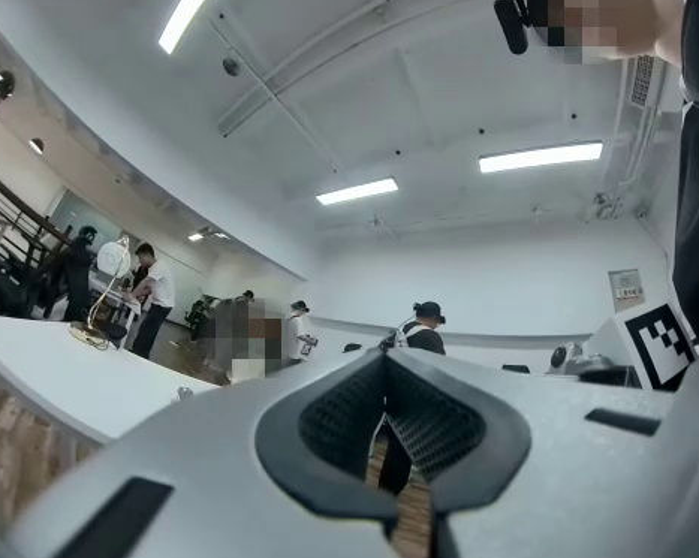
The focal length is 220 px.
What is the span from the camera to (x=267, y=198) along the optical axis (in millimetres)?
3558

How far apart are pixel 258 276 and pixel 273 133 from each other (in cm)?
367.7

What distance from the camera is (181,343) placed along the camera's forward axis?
4.684m

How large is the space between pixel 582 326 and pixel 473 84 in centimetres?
301.5

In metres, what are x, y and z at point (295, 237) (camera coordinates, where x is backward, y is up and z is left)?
(-4.124, 0.758, 1.008)

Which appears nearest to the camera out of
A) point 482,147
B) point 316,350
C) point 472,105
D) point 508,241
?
point 472,105

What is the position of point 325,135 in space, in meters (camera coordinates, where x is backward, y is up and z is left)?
(-2.531, 1.814, 0.355)

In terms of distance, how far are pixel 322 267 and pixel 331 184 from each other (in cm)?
169.4

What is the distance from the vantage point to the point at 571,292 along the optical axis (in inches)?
80.30

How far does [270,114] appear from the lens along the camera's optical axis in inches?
90.67

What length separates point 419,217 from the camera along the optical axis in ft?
11.251

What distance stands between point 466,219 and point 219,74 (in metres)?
3.938

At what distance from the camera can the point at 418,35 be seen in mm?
1148

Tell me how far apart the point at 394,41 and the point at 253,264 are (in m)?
5.714

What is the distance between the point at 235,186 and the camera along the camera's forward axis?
310.0cm

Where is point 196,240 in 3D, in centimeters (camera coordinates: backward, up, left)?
(-579.8, 95.6, 430.7)

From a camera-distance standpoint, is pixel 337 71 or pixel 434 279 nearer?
pixel 337 71

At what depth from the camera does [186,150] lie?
2419 mm

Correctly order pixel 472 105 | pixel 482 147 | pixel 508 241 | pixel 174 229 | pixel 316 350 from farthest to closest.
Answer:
1. pixel 174 229
2. pixel 316 350
3. pixel 508 241
4. pixel 482 147
5. pixel 472 105

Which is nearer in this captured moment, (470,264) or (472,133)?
(472,133)

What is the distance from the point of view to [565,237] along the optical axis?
2207 millimetres

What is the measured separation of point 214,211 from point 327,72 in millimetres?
2323

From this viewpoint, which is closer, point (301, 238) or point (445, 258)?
point (445, 258)
